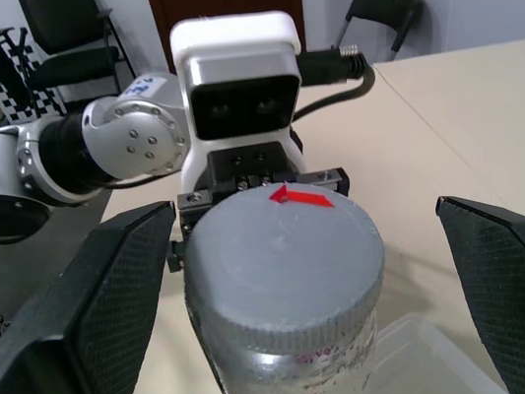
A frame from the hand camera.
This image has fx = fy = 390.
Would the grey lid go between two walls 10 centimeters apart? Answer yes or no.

Yes

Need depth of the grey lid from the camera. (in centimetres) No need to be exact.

About 8 centimeters

